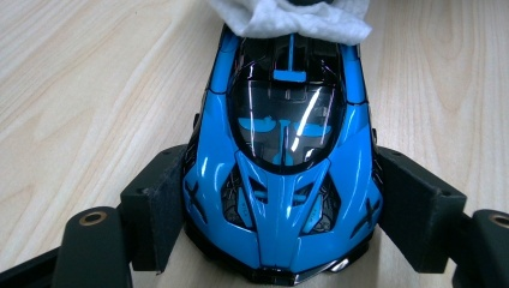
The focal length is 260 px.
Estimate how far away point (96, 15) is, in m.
0.161
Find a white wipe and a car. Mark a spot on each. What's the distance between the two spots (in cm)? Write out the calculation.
White wipe: at (293, 18), depth: about 8.0 cm
Car: at (282, 198), depth: about 7.3 cm
Gap in the image plane: about 5.4 cm
Depth gap = 8.0 - 7.3 = 0.7 cm
Straight-line distance = sqrt(gap in the image plane^2 + depth gap^2) = sqrt(5.4^2 + 0.7^2) = 5.4 cm
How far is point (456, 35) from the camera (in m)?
0.153
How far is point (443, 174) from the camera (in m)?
0.111
